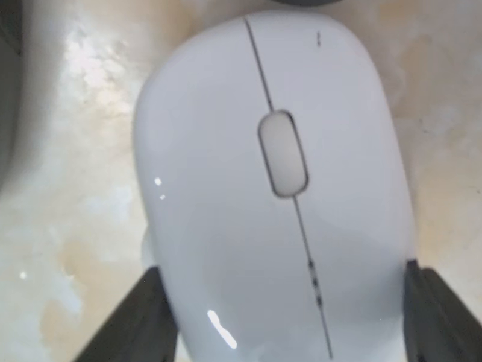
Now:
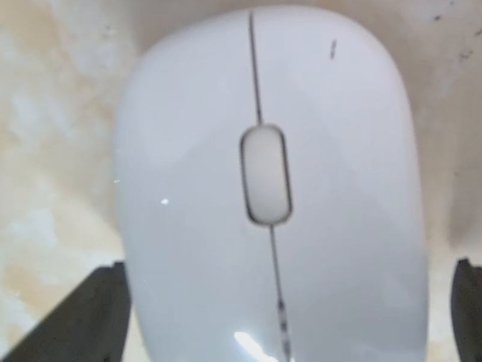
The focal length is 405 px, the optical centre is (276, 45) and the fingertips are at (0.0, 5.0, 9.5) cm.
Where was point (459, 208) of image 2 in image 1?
[475, 219]
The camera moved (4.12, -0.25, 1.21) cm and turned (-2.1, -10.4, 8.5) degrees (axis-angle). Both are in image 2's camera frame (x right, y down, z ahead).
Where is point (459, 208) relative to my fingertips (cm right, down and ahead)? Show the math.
Same point in image 1: (475, 219)
Lens distortion: small
With the camera's turn undone = (475, 219) rotated by (2.1, 10.4, -8.5) degrees = (599, 181)
Shift in x = 599 - 459 = 140 px
Pixels from centre = 599 - 276 = 323 px
Depth = (focal length * move right - pixels from centre * move ahead) / shift = (405 * 4.12 - 323 * 1.21) / 140 = (1668.6 - 390.83) / 140 = 1277.77 / 140 = 9.1 cm
Right of the camera ≈ 4.1 cm
Down from the camera ≈ 3.4 cm
From the fingertips = (right, down, depth) - fingertips = (4.1, 3.4, 9.1) - (0.0, 5.0, 9.5) = (4.1, -1.6, -0.4) cm
Between the fingers? maybe
